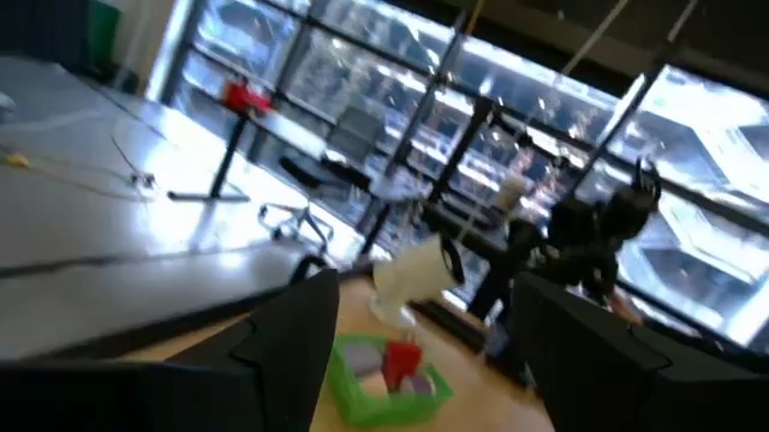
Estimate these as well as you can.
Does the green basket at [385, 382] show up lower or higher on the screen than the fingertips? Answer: Lower.
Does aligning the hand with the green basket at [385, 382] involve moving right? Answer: No.
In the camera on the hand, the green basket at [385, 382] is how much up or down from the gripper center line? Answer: Down 11.7 in.
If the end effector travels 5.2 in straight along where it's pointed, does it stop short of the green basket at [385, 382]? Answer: Yes.
